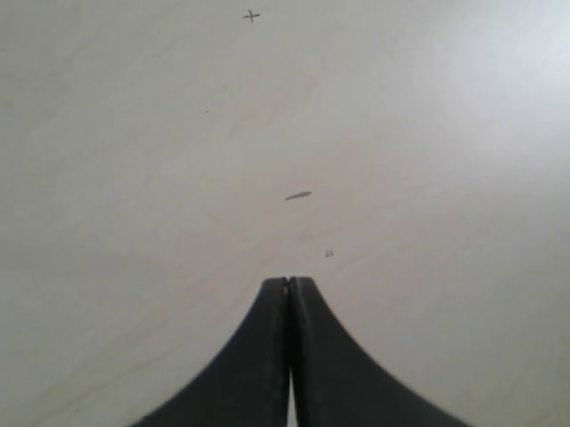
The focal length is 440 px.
Which one is more distant from the lens: pixel (478, 150) or pixel (375, 410)?
Pixel (478, 150)
Tell me the distance between the camera and pixel (68, 75).
Around 8.3 inches
Pixel (264, 253) or pixel (386, 151), which one's closer?
Pixel (264, 253)
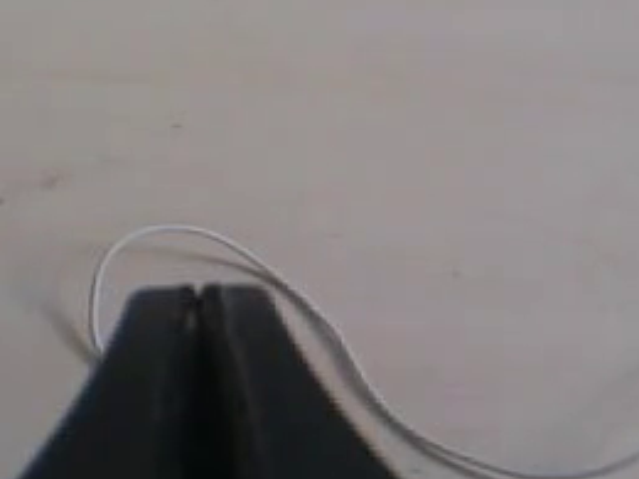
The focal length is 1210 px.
Tell me the distance between the camera and pixel (121, 173).
Around 15.4 inches
